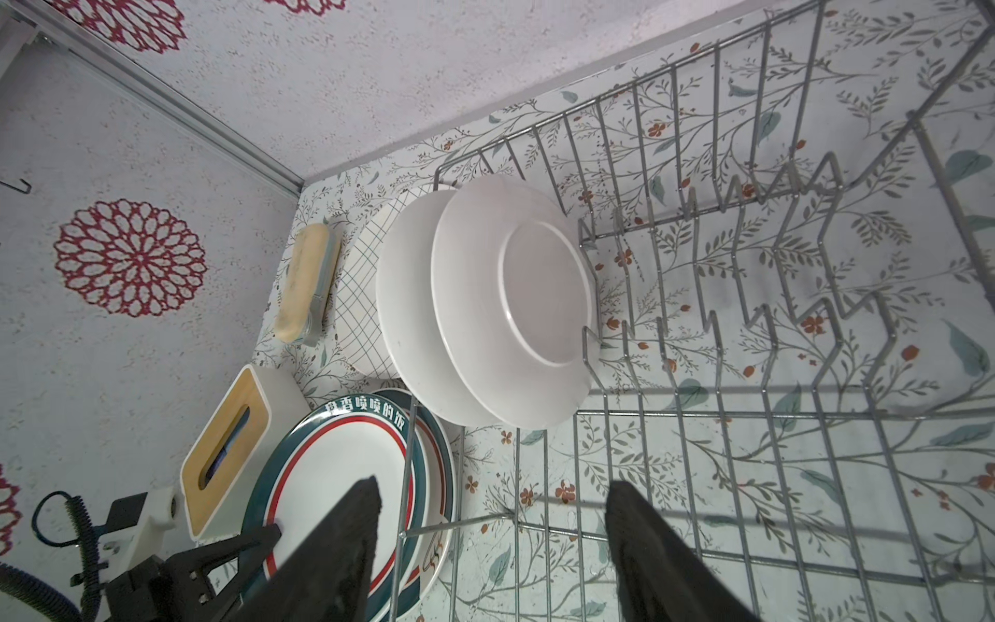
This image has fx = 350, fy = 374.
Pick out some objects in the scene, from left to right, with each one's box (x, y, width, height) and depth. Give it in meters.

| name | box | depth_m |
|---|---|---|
| beige knife block | [180, 364, 129, 177] | 0.421 |
| yellow sponge | [274, 224, 66, 122] | 0.523 |
| white bowl | [376, 190, 121, 237] | 0.220 |
| metal dish rack | [397, 0, 598, 620] | 0.266 |
| white bowl | [431, 175, 166, 255] | 0.224 |

